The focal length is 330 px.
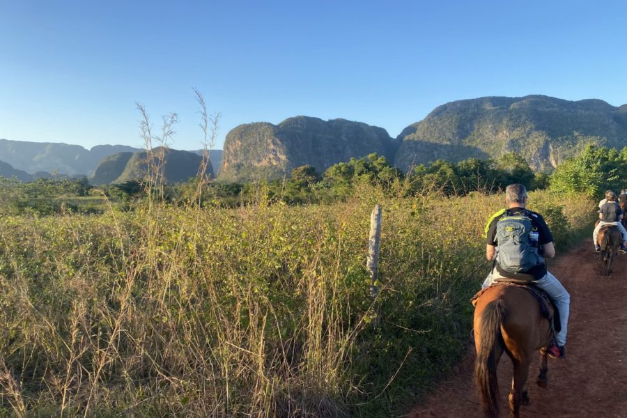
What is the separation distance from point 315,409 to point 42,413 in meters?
2.07

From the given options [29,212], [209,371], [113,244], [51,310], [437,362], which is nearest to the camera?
[209,371]

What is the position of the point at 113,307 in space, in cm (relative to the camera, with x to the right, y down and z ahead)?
(-225, 111, 368)

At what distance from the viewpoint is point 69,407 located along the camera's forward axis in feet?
7.70

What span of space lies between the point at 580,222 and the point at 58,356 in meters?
16.1

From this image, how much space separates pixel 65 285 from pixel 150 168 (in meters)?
1.46

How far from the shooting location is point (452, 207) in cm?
765

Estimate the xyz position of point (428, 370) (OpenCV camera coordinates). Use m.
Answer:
(1.28, 1.80, 3.64)

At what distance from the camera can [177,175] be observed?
11.7 metres

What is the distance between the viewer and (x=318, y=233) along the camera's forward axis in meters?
4.00

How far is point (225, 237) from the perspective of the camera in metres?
3.60

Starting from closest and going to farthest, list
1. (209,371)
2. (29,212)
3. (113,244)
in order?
(209,371) < (113,244) < (29,212)

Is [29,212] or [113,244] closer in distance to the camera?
[113,244]

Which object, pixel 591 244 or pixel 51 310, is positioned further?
pixel 591 244

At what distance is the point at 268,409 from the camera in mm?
2469

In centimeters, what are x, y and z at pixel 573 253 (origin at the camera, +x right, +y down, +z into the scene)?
(760, 129, 954)

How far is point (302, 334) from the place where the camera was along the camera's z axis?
3.30m

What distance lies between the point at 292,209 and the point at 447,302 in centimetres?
284

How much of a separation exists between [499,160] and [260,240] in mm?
45389

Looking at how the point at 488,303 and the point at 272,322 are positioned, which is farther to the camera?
the point at 272,322

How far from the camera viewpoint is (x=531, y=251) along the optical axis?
3.02 metres

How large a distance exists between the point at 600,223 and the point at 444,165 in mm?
22237

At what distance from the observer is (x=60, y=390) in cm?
236
